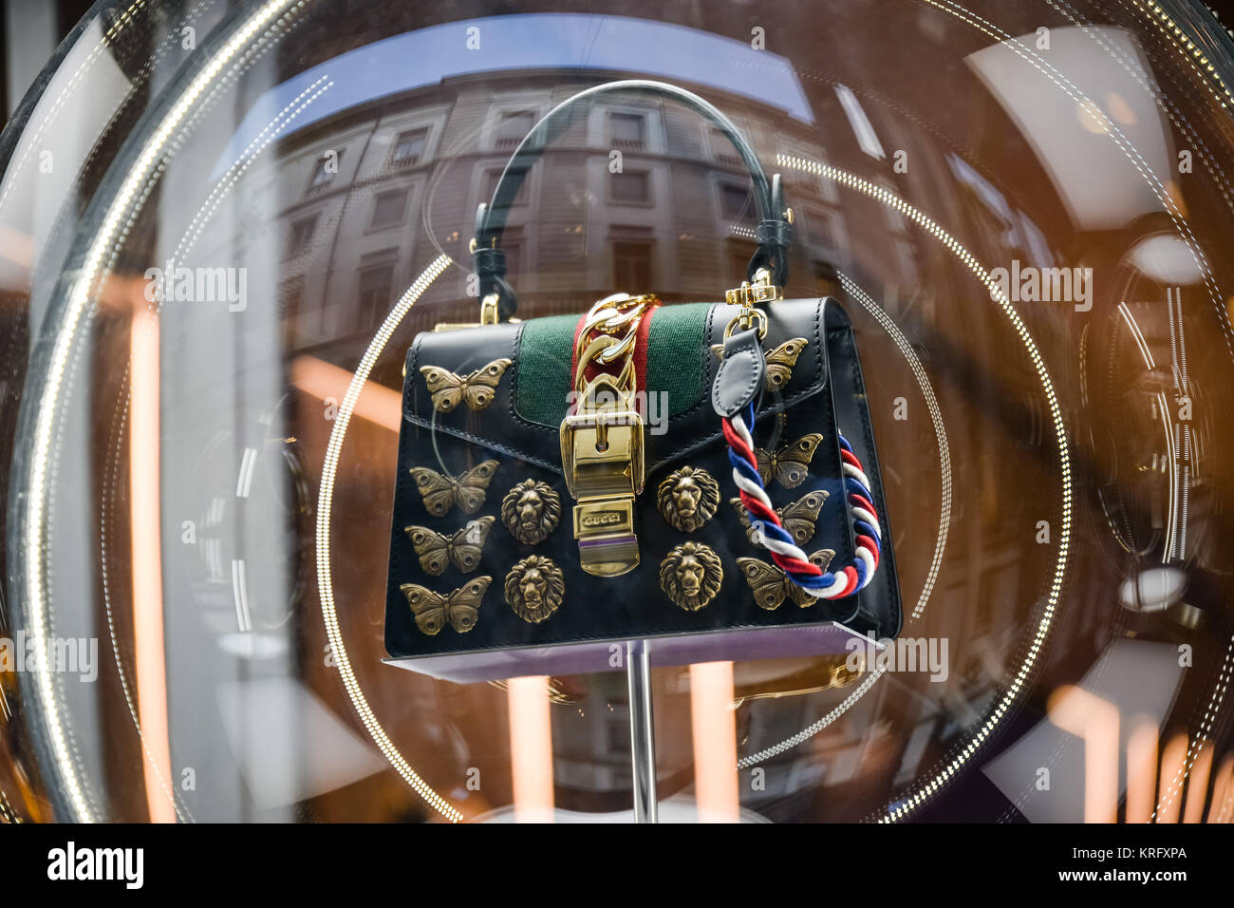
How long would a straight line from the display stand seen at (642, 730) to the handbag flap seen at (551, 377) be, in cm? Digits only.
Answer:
19.8
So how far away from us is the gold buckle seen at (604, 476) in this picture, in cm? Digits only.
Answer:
93.9
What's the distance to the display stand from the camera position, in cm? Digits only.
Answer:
99.1
